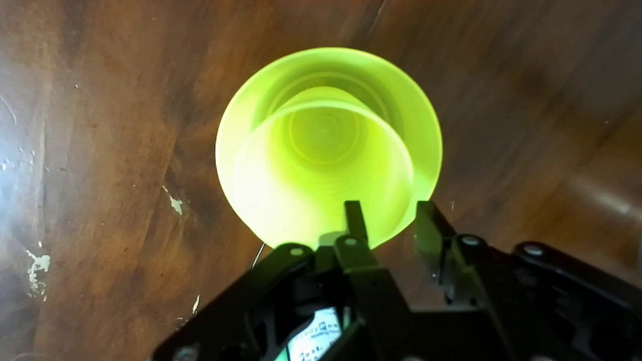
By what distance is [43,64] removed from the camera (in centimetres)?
21.8

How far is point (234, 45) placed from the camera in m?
0.215

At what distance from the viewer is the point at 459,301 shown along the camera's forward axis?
0.112 metres

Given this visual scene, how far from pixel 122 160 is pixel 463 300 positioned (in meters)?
0.227

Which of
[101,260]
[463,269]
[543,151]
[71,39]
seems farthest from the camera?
[101,260]

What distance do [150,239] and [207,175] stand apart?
2.80 inches

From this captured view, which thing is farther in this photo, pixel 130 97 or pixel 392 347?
pixel 130 97

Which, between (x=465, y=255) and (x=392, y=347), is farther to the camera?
(x=465, y=255)

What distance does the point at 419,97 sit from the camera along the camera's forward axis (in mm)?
181

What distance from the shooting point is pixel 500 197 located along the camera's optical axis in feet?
0.869

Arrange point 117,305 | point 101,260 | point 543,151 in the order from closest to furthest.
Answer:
point 543,151
point 101,260
point 117,305

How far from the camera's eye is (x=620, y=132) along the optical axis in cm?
24.5

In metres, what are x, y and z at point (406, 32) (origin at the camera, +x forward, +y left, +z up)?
(0.215, -0.050, 0.086)

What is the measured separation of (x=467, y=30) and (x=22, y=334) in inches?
16.41

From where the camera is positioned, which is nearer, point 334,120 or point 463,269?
point 463,269

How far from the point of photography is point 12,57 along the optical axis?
0.707 feet

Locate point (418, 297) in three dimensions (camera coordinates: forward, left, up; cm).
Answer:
(30.4, -8.1, -9.8)

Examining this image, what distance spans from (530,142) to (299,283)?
20.7 centimetres

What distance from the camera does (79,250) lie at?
277 millimetres

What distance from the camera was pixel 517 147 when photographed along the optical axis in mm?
248

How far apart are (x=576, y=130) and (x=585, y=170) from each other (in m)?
0.033

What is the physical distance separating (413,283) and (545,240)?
106 mm

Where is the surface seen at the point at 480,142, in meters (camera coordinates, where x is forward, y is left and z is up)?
(0.246, -0.107, 0.025)
